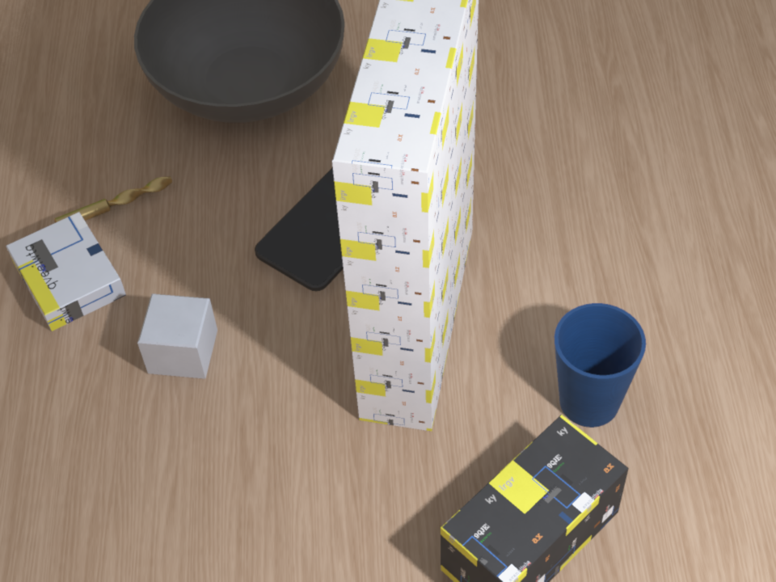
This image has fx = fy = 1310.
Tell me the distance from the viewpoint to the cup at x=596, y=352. The cup at x=596, y=352 sits 41.2in from the camera.
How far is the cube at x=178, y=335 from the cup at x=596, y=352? The segment joining the cube at x=178, y=335 and the cup at x=596, y=352 has a length of 13.2in.
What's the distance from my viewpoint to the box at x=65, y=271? Judging by eye, the box at x=65, y=271 is 44.3in from the camera.
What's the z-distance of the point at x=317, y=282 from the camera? The point at x=317, y=282 sits 44.5in from the camera.
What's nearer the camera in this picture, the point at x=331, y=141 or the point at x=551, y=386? Checking the point at x=331, y=141 against the point at x=551, y=386, the one with less depth is the point at x=551, y=386.
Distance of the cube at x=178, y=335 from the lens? The cube at x=178, y=335 appears at a camera distance of 41.4in.
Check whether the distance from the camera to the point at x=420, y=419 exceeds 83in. No.
